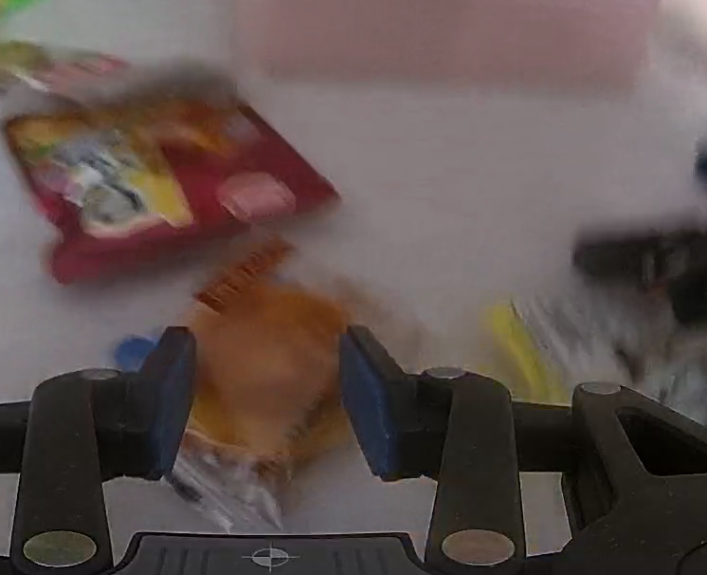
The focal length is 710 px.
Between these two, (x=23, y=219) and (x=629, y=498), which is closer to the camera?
(x=629, y=498)

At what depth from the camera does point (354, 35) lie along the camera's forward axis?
28.6cm

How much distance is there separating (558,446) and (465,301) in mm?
132

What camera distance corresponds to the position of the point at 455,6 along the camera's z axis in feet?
0.91

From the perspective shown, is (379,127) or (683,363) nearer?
(683,363)

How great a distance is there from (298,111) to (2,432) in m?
0.22

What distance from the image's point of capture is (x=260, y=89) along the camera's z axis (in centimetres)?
29.3

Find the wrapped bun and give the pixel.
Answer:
(276, 380)

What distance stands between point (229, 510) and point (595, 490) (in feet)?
0.35

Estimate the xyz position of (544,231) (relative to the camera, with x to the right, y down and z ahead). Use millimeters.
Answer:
(69, -19, 248)

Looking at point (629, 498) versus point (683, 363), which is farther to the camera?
point (683, 363)

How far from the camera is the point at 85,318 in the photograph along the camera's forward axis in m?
0.20

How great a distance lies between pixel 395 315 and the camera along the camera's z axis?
0.21 metres

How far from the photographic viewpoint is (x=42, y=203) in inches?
8.18

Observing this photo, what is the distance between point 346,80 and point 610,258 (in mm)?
147

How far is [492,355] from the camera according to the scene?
0.685 feet

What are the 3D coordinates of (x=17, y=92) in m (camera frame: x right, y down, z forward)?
(-0.132, -0.074, 0.249)

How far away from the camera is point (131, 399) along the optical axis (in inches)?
3.86
